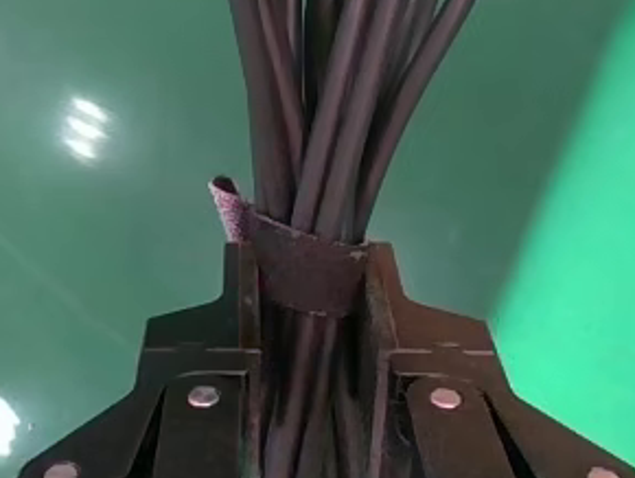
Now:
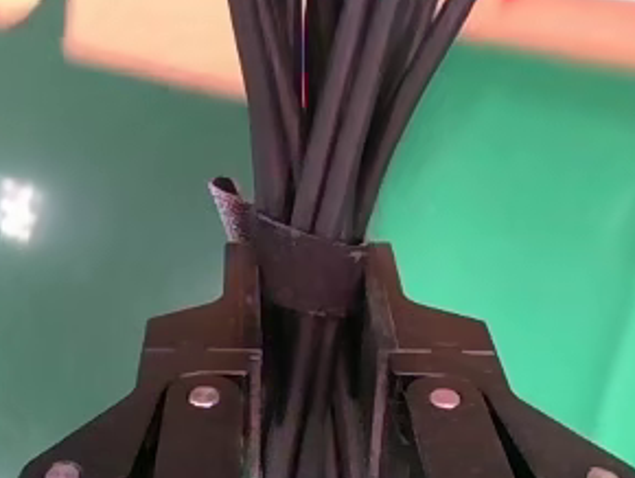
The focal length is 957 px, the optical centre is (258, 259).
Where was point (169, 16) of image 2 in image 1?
out of view
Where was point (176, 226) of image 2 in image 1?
hidden
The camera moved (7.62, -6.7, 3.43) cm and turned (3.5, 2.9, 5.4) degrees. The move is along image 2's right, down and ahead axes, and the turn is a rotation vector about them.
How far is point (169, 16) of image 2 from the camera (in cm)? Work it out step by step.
Same point in image 1: out of view, so can't triangulate
Estimated depth ≈ 37.1 cm
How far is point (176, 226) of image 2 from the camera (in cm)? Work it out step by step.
Same point in image 1: hidden, so can't triangulate
Estimated depth ≈ 44.9 cm
